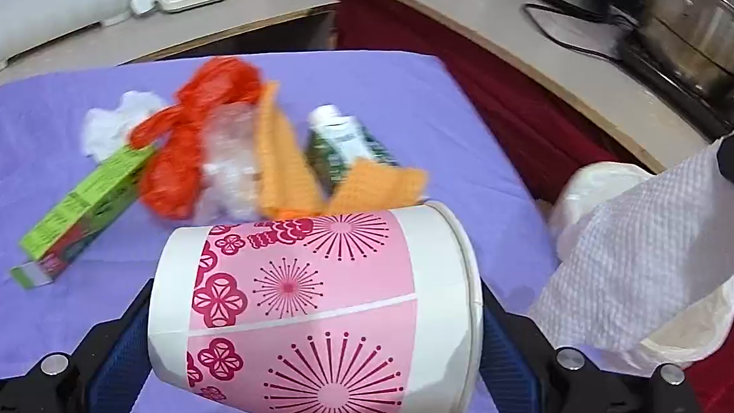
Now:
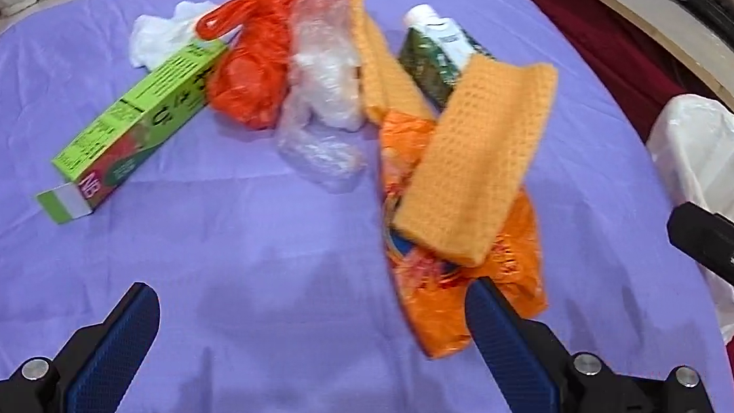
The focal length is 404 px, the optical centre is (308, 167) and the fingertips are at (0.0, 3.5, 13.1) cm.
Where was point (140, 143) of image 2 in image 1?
[87, 229]
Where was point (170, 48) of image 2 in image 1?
[112, 145]
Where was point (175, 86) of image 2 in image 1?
[114, 184]
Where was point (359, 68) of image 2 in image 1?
[258, 173]
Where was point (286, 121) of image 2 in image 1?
[199, 216]
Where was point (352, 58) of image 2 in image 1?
[252, 166]
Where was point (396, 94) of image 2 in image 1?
[293, 190]
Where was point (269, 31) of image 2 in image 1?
[187, 139]
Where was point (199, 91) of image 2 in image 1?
[133, 186]
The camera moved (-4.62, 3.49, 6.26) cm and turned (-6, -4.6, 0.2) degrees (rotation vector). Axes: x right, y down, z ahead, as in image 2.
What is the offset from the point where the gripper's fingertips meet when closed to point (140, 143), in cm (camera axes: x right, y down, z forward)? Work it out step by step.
Match in image 1: (87, 229)
Lens distortion: too large to triangulate
Depth by eye ≈ 24.5 cm
Right of the camera ≈ -10.9 cm
Down from the camera ≈ -1.6 cm
Offset = (right, down, depth) - fingertips = (-10.9, -1.6, 24.5) - (0.0, 3.5, 13.1) = (-10.9, -5.1, 11.4) cm
Would the fingertips close on that exact spot? no
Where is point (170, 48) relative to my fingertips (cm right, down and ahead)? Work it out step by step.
Match in image 1: (112, 145)
Lens distortion: too large to triangulate
Depth by eye ≈ 29.6 cm
Right of the camera ≈ -11.0 cm
Down from the camera ≈ -9.4 cm
Offset = (right, down, depth) - fingertips = (-11.0, -9.4, 29.6) - (0.0, 3.5, 13.1) = (-11.0, -12.9, 16.5) cm
Would the fingertips close on that exact spot? no
